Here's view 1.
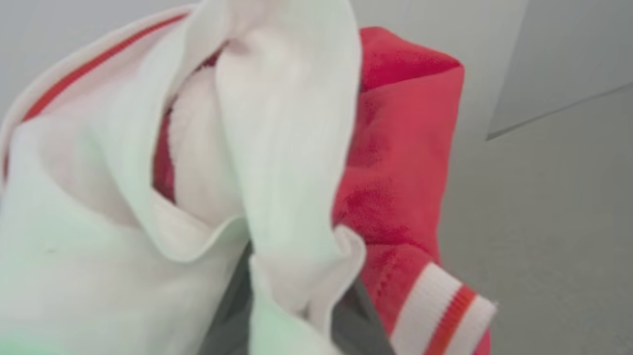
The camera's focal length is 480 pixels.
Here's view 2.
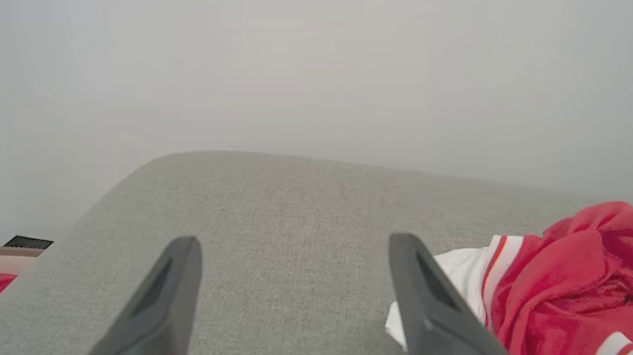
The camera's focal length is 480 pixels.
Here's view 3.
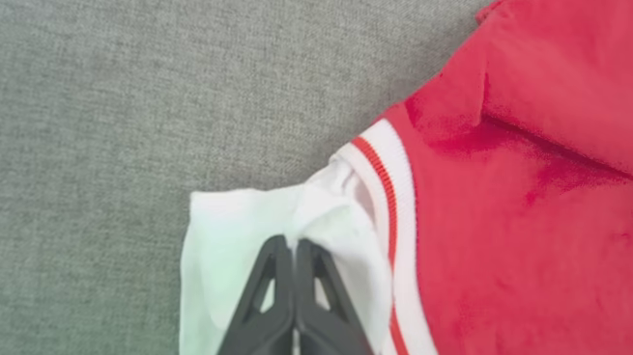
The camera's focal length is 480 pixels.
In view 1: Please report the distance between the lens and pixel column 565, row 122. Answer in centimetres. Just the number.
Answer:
62.7
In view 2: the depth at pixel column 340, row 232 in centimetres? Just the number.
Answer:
39.0
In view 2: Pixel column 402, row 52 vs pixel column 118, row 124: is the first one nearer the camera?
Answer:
yep
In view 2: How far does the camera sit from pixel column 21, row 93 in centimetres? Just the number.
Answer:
74.5
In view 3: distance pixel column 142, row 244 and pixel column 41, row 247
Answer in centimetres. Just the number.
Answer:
2.5
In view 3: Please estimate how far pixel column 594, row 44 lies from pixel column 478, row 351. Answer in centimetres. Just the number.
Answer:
13.0
